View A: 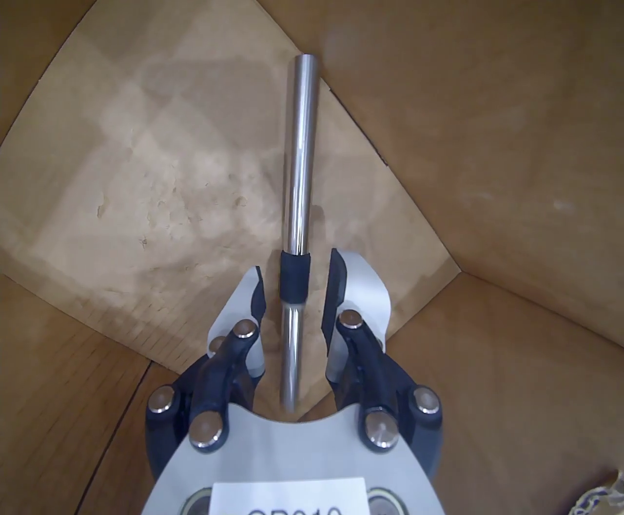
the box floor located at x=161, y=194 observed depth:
150 mm
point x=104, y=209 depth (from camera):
146 mm
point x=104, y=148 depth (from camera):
135 mm
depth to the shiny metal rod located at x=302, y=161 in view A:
139 mm
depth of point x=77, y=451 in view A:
112 mm
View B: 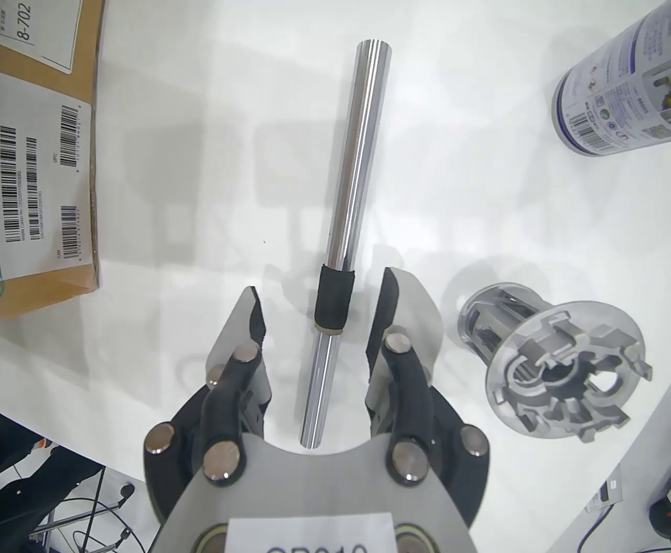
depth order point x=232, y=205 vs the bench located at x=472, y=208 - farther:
Point x=232, y=205
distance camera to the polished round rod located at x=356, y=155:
121 mm
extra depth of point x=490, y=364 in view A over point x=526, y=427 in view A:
33 mm
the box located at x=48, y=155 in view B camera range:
129 mm
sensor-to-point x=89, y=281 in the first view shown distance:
156 mm
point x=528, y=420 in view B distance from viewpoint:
88 mm
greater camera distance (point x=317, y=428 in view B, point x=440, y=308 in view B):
Point x=317, y=428 in view B
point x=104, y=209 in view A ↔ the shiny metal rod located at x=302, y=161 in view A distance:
127 mm
